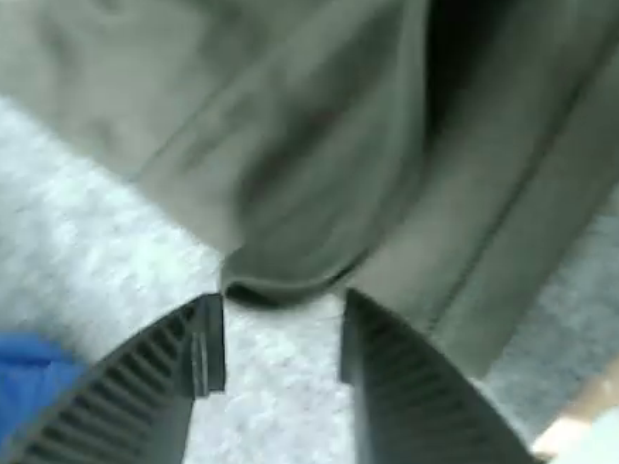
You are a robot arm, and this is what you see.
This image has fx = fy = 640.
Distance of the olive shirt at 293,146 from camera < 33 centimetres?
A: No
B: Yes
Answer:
B: Yes
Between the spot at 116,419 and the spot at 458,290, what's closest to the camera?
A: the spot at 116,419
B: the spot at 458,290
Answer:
A: the spot at 116,419
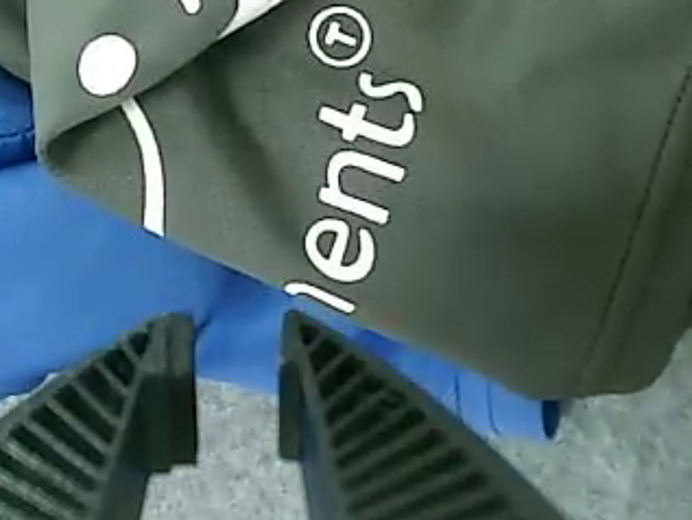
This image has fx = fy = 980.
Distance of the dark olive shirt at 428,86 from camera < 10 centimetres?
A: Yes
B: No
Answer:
B: No
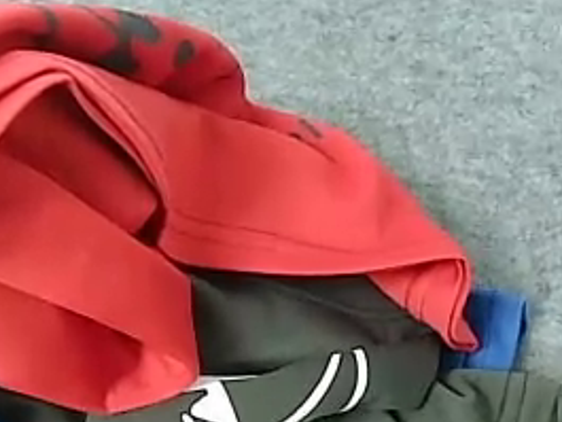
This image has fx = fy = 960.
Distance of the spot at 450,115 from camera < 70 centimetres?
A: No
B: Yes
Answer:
B: Yes
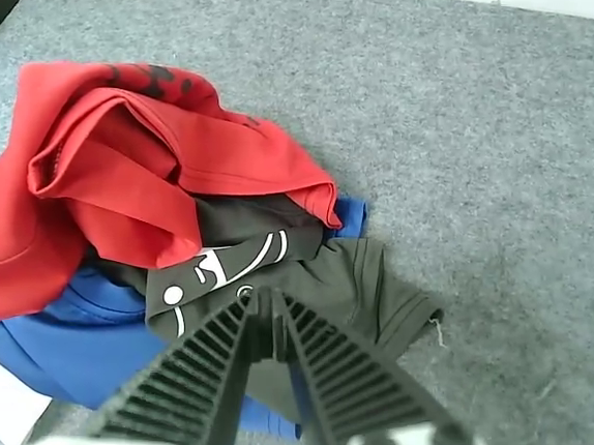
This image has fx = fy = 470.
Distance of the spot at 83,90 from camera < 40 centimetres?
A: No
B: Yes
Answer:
B: Yes
